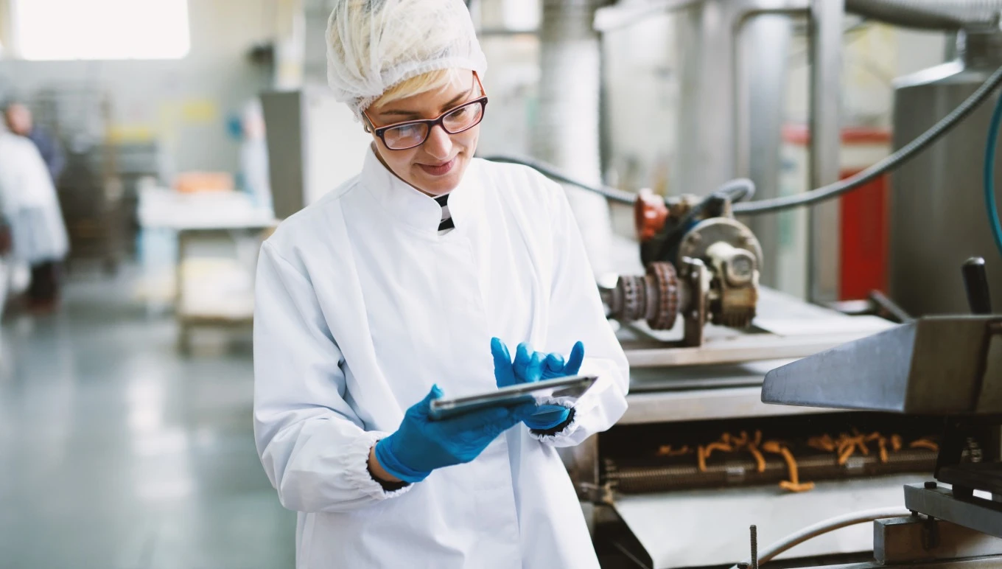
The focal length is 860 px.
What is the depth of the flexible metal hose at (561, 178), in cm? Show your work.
Endpoints: (494, 155), (635, 202)
Physical span: about 36.0 cm
Apparent span = sqrt((635 - 494)^2 + (202 - 155)^2) = 149 px
Distance from the camera = focal length * physical span / apparent span = 860 * 36.0 / 149 = 207.8 cm
